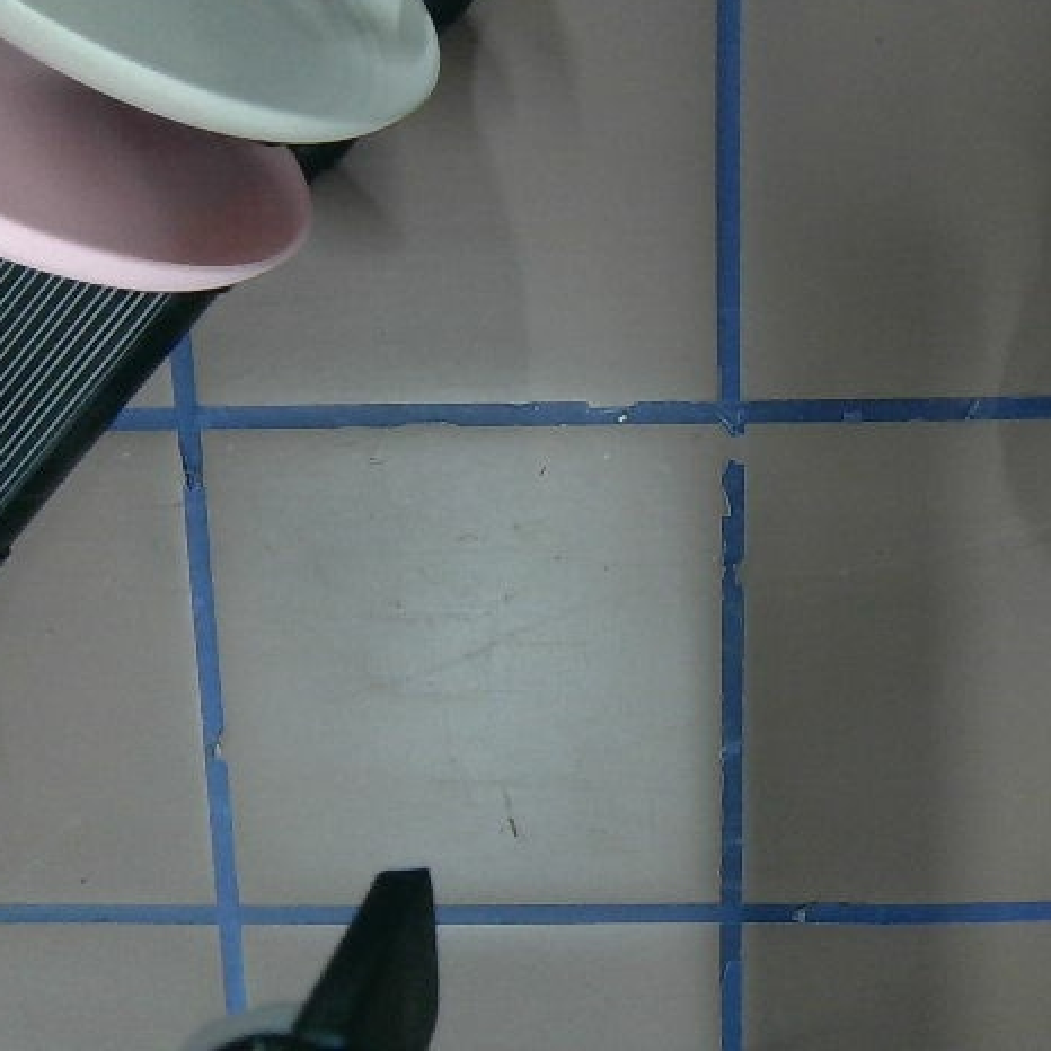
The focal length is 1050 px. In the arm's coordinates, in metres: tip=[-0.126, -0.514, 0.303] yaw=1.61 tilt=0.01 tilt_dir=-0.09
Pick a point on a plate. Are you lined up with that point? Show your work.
Plate: pixel (294, 34)
Where the gripper would land: (698, 552)
Error right in the image ≈ -0.142 m
Error up in the image ≈ 0.203 m
Image right, in the arm's axes = (cos(yaw), sin(yaw)) = (cos(1.61), sin(1.61)) = (-0.039, 0.999)
Image up, in the arm's axes = (-sin(yaw), cos(yaw)) = (-0.999, -0.039)
Move = error right × image right + error up × image up = -0.142 × (-0.039, 0.999) + 0.203 × (-0.999, -0.039) = (-0.197, -0.150) m
Target = tip + move = (-0.126, -0.514) + (-0.197, -0.150) = (-0.323, -0.664) m
Distance to move = √((-0.197)² + (-0.150)²) = 0.248 m
Lined up (within 0.02 m)? 0.248 ≥ 0.02, so no
